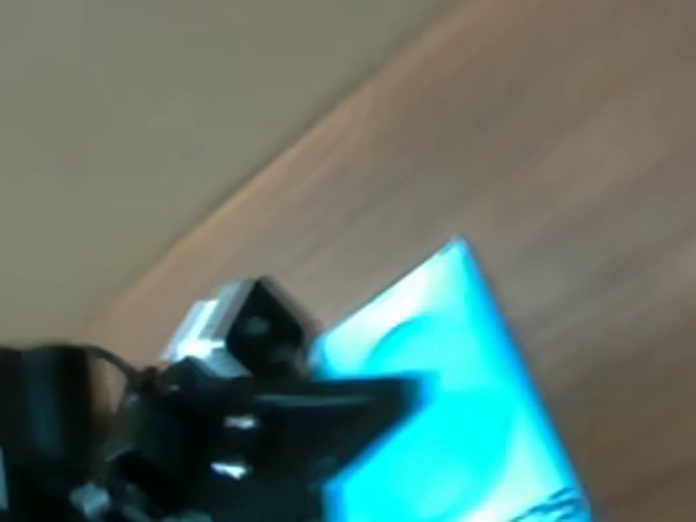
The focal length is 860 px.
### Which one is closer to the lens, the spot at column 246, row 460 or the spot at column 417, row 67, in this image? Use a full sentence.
Of the spot at column 246, row 460 and the spot at column 417, row 67, nearest the camera position is the spot at column 246, row 460.

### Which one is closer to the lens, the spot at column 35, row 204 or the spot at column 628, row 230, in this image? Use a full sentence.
Of the spot at column 35, row 204 and the spot at column 628, row 230, nearest the camera position is the spot at column 628, row 230.

